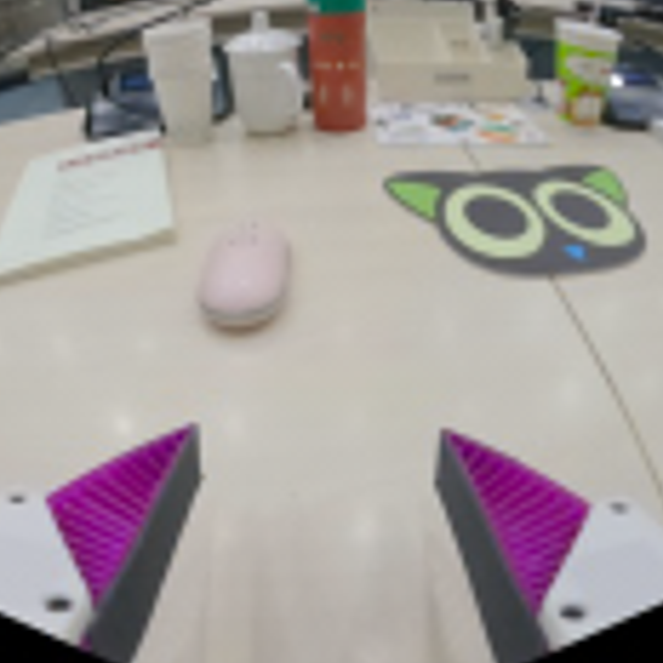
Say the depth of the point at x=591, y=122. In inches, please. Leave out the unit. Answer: 20.9
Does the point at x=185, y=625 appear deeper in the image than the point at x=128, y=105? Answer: no
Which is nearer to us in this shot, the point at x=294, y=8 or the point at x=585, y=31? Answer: point at x=585, y=31
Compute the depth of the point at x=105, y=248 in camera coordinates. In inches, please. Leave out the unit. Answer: 14.9
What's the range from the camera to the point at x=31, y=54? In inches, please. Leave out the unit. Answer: 53.9
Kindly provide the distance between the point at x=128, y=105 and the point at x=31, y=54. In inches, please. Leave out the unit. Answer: 52.8
